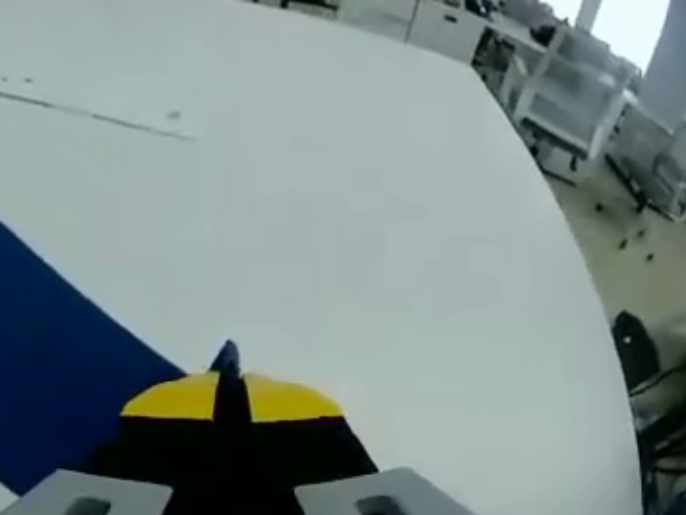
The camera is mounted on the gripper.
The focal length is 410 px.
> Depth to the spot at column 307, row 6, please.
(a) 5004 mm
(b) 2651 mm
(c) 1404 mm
(b)
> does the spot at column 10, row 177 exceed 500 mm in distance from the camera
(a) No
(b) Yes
(a)
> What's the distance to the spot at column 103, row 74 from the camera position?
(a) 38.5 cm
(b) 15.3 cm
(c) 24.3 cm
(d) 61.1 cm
(a)
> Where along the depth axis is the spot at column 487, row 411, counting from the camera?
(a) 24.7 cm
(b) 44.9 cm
(a)
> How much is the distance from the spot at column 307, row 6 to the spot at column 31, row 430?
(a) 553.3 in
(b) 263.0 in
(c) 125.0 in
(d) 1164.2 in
(c)
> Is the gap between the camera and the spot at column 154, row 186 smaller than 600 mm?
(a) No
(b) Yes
(b)
